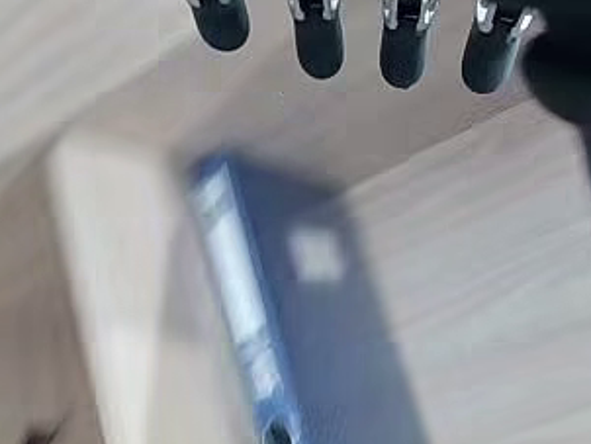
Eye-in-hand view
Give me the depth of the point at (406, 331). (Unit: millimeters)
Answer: ~533 millimeters.
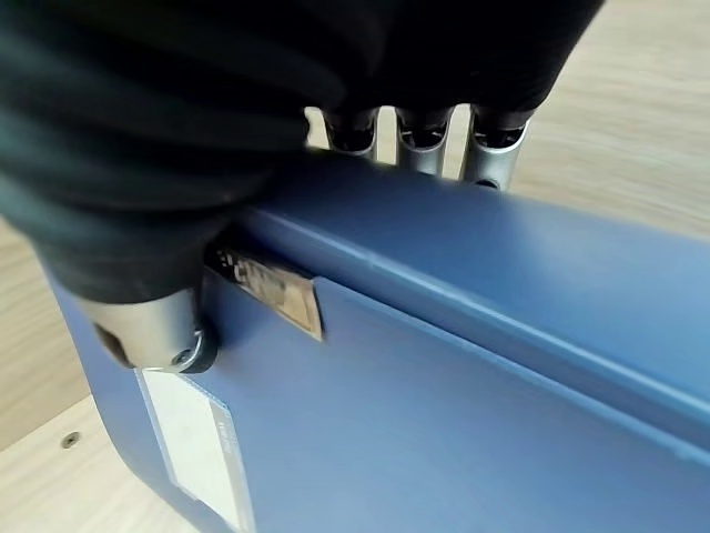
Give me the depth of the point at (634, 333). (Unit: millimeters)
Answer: ~52 millimeters.
